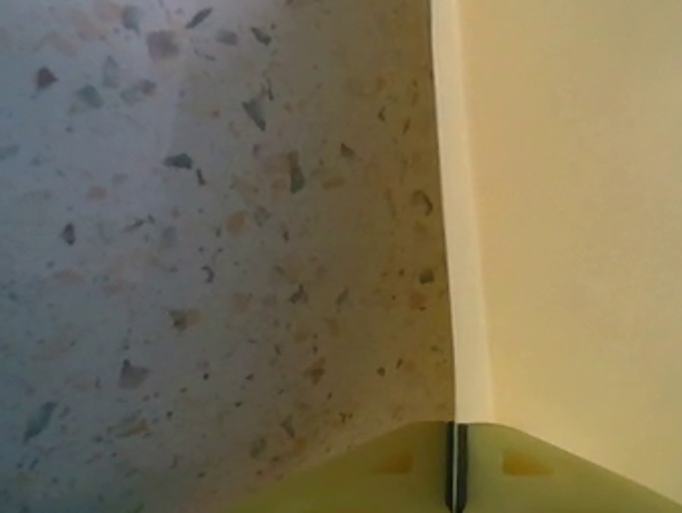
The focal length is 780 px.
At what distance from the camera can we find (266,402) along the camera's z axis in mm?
94

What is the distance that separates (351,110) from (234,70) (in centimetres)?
1.7

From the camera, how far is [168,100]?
0.079 meters

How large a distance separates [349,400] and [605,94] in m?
0.054

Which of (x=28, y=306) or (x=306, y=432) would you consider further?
(x=306, y=432)

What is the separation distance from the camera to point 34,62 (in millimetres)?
71

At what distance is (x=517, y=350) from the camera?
11.8 cm

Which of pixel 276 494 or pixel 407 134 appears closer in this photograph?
pixel 276 494

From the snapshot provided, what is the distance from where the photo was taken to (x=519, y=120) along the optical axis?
0.348ft

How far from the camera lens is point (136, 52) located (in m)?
0.076

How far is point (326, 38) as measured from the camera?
0.090 metres

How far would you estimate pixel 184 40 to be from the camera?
0.259ft

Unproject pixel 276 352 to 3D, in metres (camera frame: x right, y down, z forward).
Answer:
(-0.007, 0.011, 0.094)

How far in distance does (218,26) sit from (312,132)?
0.055 ft

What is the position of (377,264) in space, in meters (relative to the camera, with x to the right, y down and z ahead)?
(0.005, 0.001, 0.102)

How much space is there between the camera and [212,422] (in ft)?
0.295

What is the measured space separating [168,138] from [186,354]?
0.023 m

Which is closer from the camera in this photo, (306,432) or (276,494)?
(276,494)

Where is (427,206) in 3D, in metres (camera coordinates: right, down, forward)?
(0.012, -0.007, 0.106)

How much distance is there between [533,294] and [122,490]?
61 millimetres

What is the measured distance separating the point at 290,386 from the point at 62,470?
2.6cm
